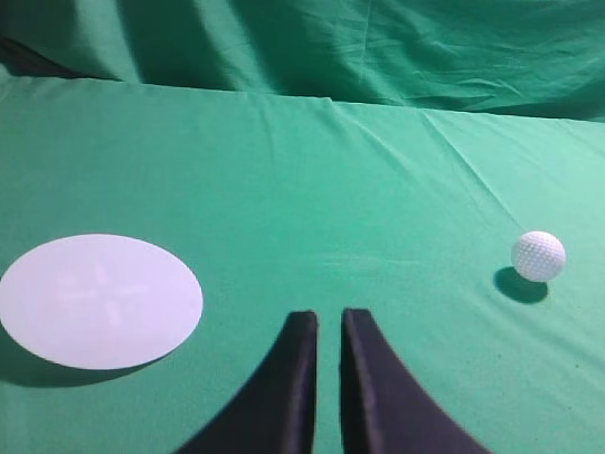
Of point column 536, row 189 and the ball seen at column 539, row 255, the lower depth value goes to the ball seen at column 539, row 255.
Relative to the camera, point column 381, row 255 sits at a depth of 0.440 meters.
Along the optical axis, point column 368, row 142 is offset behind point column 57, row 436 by 0.350 meters.
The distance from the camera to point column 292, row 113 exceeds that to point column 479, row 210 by 0.141 meters.
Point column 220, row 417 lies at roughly 0.079 meters from the camera.
